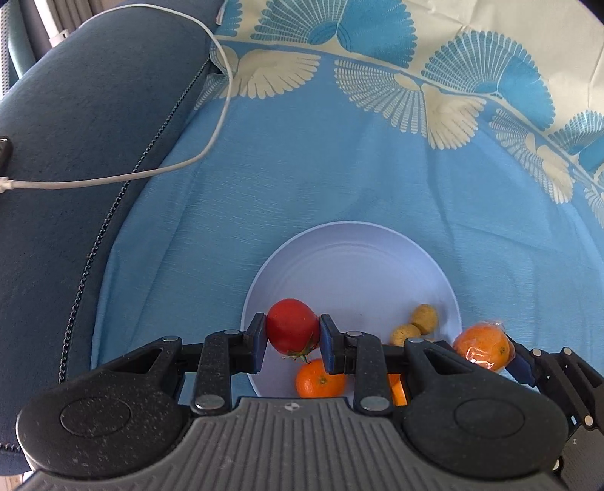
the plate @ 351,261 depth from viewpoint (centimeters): 24.5
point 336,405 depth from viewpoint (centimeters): 6.1
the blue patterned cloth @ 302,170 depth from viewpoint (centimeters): 28.8
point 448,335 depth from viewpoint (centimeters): 21.8
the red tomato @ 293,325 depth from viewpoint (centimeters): 12.5
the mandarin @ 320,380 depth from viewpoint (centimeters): 18.6
